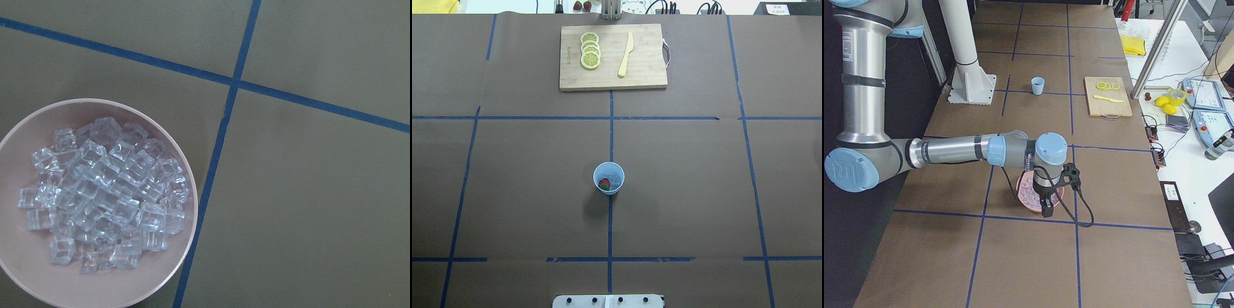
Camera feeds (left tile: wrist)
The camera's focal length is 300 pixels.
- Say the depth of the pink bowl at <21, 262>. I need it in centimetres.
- About 29.6 centimetres from the camera.
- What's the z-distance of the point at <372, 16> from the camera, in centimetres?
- 36.4 centimetres.
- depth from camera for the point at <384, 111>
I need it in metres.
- The point at <384, 111> sits about 0.371 metres away.
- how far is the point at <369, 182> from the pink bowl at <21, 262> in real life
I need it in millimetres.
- Roughly 406 millimetres in a straight line.
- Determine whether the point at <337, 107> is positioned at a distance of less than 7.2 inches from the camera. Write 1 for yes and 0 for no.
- 0
